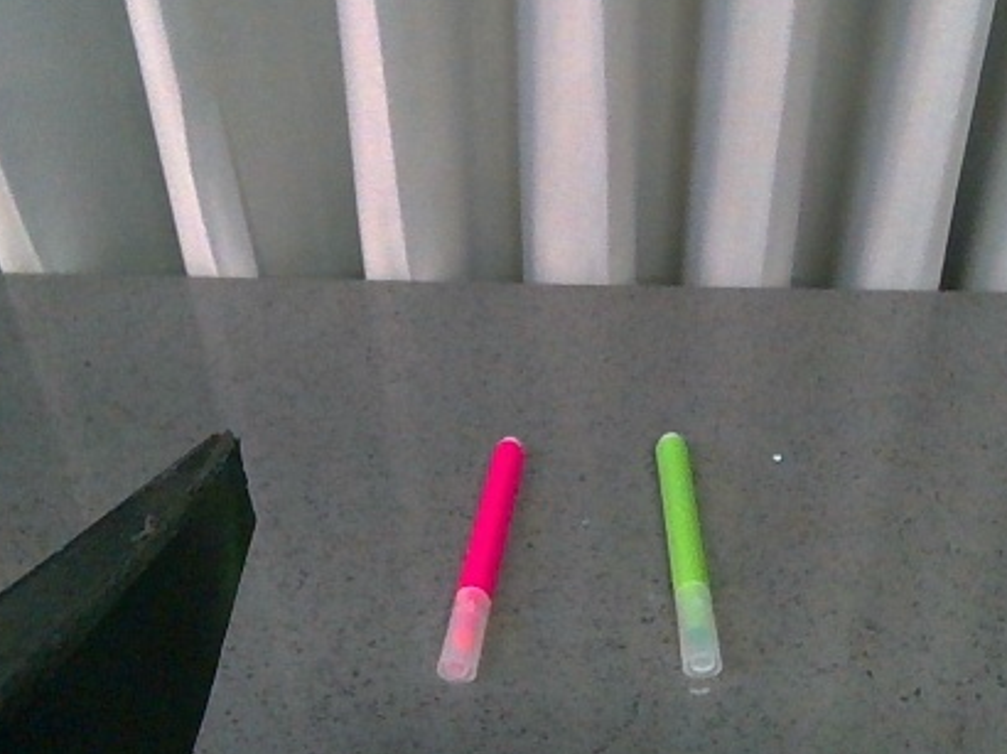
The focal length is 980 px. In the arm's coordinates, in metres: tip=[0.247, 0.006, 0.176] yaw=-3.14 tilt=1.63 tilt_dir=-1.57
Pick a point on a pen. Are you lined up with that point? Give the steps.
Pen: at (485, 553)
Spot straight below the gripper: below the picture
Offset right in the picture: about -0.046 m
Offset up in the picture: about 0.245 m
Picture right, in the arm's axes = (cos(yaw), sin(yaw)) = (cos(-3.14), sin(-3.14)) = (-1.000, -0.002)
Picture up, in the arm's axes = (-sin(yaw), cos(yaw)) = (0.002, -1.000)
Move = offset right * picture right + offset up * picture up = -0.046 * (-1.000, -0.002) + 0.245 * (0.002, -1.000) = (0.046, -0.245) m
Goal = tip + move = (0.247, 0.006) + (0.046, -0.245) = (0.293, -0.239) m
Length of the move = sqrt(0.046^2 + (-0.245)^2) = 0.249 m
Lined up (within 0.02 m)? 0.249 >= 0.02, so no
